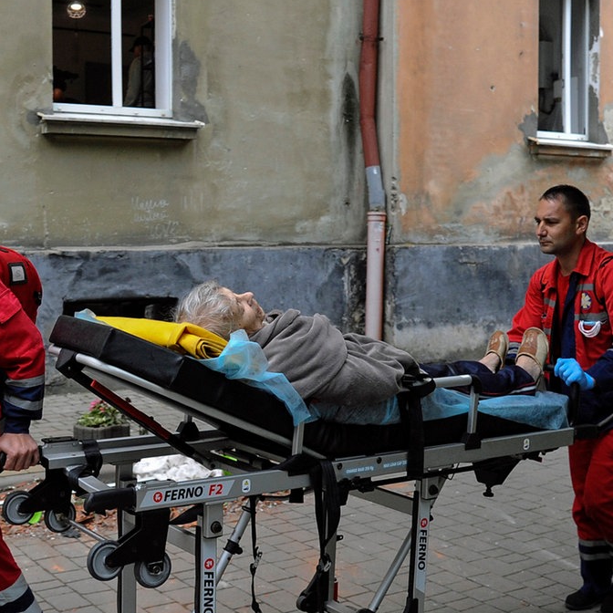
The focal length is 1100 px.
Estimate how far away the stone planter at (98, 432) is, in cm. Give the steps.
Opposite edges: (72, 432), (130, 432)
True size ≈ 38.7 cm
Size in pixels = 130 - 72 = 58 px
Distance from the camera = focal length × true size / size in pixels = 1100 × 38.7 / 58 = 734.0 cm
